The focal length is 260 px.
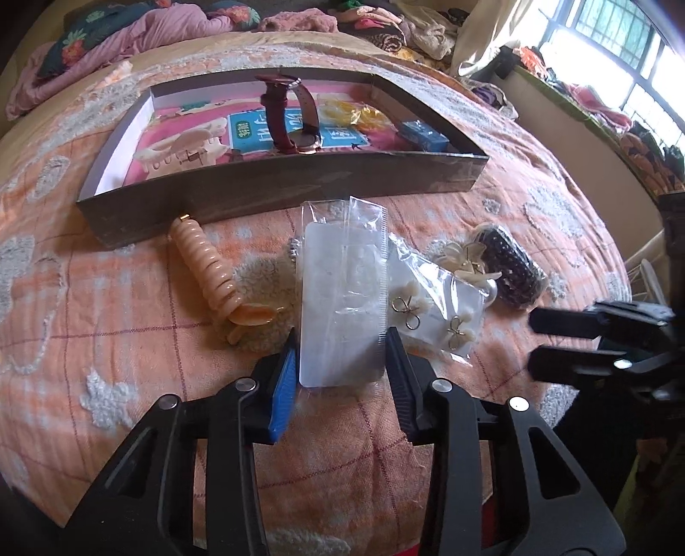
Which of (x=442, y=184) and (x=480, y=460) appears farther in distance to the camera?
(x=442, y=184)

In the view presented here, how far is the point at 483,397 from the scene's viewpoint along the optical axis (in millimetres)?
121

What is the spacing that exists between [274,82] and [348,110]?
0.414 feet

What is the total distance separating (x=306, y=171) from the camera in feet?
0.456

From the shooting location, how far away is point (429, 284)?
12.8 cm

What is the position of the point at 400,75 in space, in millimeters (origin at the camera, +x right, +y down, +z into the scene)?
(141, -477, 494)

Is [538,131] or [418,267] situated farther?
[538,131]

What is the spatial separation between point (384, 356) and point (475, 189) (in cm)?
19.7

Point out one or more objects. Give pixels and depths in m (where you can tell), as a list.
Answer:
- clear plastic packet (343, 300)
- watch (296, 114)
- small blue box (424, 137): 0.203 m
- earring card (433, 315): 0.125 m
- shallow dark tray (278, 188): 0.142 m
- peach spiral hair clip (209, 273): 0.112 m

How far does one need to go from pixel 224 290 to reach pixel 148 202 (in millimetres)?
66

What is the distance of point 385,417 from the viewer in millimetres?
107

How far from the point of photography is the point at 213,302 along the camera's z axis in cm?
10.9

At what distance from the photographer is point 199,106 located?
0.226 meters

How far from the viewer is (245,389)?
7.3 centimetres

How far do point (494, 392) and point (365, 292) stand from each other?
10.2 centimetres

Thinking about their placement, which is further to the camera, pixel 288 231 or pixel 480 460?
pixel 288 231

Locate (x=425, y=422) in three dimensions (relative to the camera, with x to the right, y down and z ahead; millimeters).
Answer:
(24, 43, 65)

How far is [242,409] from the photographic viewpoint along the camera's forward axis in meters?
0.065
